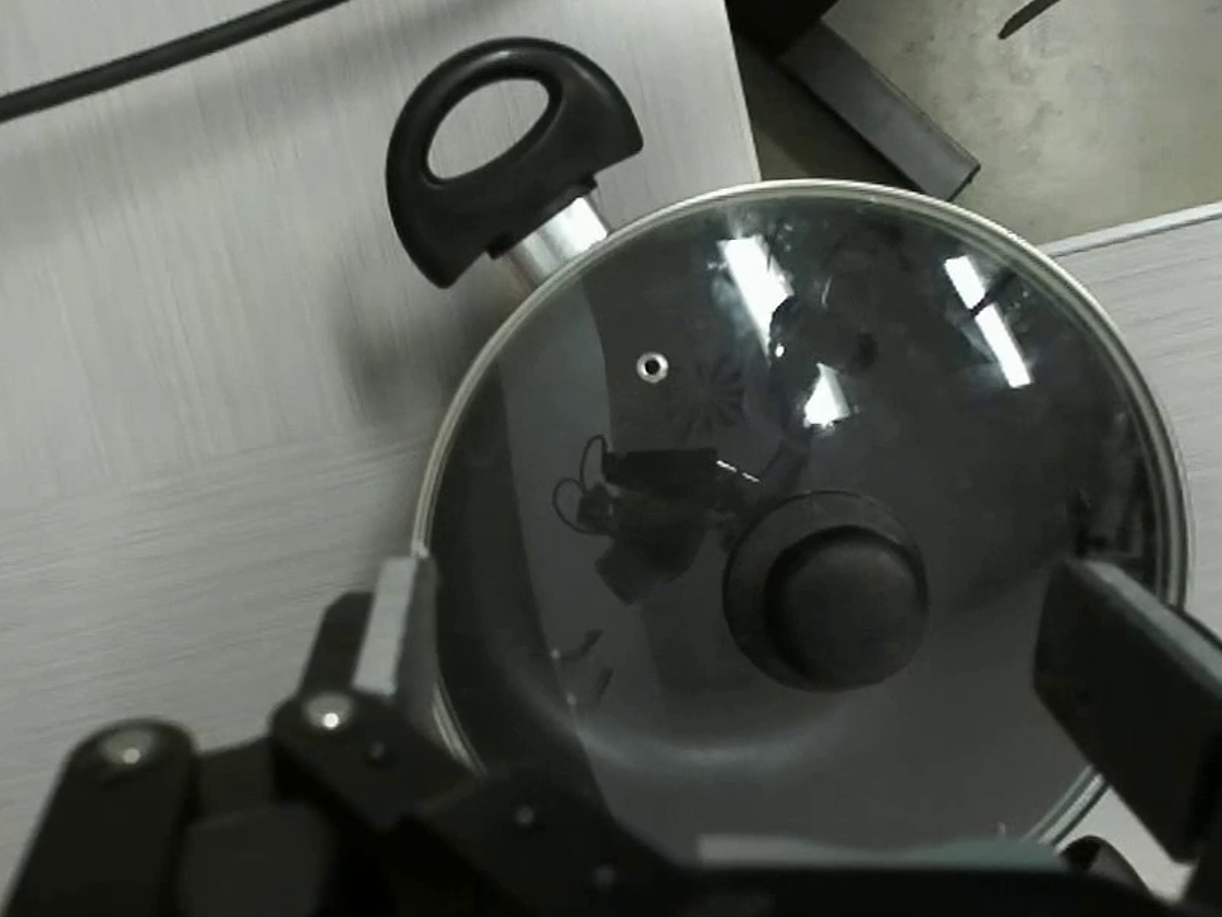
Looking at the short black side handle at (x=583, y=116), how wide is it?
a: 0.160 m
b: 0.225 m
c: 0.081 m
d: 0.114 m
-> c
